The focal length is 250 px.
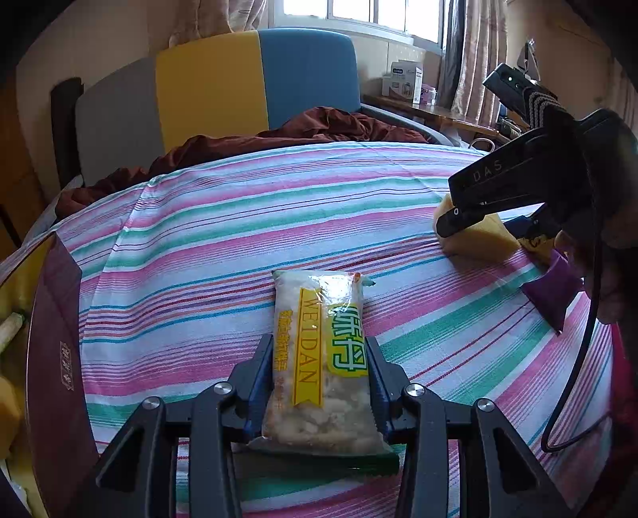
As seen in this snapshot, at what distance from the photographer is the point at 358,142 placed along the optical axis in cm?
37.8

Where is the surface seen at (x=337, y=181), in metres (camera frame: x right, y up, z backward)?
(0.024, 0.111, -0.262)

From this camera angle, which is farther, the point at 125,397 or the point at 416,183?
the point at 416,183

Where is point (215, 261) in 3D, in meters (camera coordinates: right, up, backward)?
(-0.074, 0.013, -0.168)

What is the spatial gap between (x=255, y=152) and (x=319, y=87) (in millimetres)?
624

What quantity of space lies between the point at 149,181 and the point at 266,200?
225 millimetres

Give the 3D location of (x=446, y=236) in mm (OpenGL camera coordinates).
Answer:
(102, 33, -172)

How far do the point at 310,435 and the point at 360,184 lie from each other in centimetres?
25.0

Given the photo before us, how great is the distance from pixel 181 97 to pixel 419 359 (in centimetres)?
92.9

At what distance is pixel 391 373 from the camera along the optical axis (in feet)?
0.281

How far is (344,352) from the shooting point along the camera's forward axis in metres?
0.099

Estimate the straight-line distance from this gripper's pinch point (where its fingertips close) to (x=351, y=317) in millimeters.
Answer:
30

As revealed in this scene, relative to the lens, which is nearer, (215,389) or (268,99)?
(215,389)

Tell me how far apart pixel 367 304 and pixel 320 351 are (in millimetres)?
56

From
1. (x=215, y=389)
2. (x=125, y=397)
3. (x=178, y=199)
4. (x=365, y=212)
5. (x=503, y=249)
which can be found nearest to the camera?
(x=215, y=389)

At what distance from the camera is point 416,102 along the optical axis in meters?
0.901

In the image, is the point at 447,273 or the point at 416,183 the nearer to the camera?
the point at 447,273

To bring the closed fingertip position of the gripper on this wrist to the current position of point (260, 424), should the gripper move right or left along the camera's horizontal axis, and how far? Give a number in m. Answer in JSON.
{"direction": "left", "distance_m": 0.020}

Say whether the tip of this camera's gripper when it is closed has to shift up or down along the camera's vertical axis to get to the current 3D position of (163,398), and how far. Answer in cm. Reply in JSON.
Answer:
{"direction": "down", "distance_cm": 2.8}

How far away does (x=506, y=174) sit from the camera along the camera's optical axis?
0.092 metres

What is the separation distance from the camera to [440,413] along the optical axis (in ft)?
0.201

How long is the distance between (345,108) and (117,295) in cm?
94.8

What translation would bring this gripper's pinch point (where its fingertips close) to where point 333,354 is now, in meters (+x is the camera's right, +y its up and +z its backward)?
(0.007, 0.003, 0.032)

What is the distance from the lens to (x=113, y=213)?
0.758 feet

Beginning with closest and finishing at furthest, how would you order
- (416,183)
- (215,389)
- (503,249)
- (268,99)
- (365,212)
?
(215,389) < (503,249) < (365,212) < (416,183) < (268,99)

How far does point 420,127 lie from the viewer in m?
0.587

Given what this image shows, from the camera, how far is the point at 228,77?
1.875ft
